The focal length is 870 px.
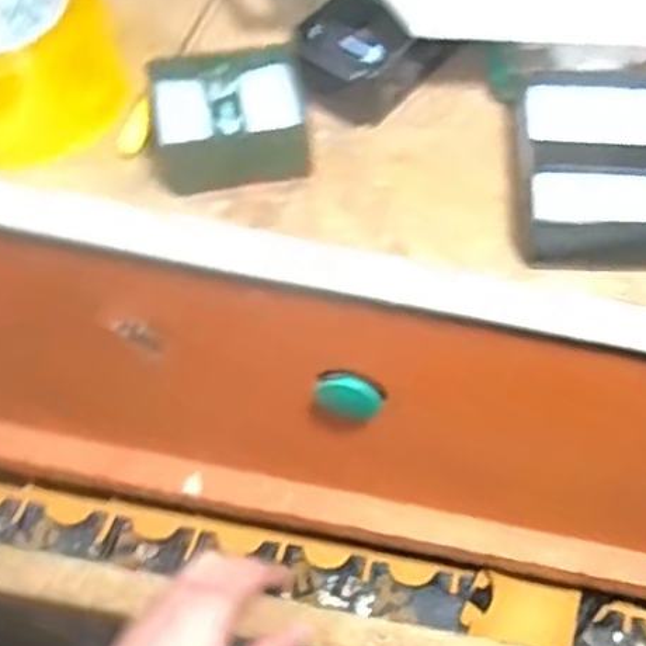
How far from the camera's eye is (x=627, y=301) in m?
0.430

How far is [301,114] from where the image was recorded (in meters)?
0.474

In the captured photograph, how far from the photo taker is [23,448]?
70.2 cm

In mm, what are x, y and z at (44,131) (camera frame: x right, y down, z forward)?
(-142, -98, 505)

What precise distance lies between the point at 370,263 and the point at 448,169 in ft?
0.258

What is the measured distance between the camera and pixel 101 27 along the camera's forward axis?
1.631 ft

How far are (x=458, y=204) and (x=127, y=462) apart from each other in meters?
0.349

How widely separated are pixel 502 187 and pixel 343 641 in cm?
35.0

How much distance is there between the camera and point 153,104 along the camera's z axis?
1.598 feet

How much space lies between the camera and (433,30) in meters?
0.481

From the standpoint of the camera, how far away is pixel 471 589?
2.159 ft

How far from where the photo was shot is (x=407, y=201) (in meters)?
0.471

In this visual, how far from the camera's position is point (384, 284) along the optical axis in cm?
44.5

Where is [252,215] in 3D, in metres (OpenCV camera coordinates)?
(-0.034, -0.053, 0.469)

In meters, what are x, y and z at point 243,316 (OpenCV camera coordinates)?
(-0.057, -0.002, 0.690)

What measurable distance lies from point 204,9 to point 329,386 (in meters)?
0.244
